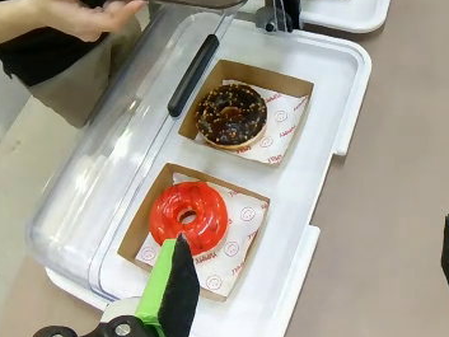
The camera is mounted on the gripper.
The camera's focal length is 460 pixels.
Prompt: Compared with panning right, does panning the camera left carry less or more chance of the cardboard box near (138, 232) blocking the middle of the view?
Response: more

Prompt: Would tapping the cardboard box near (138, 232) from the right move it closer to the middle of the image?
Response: no

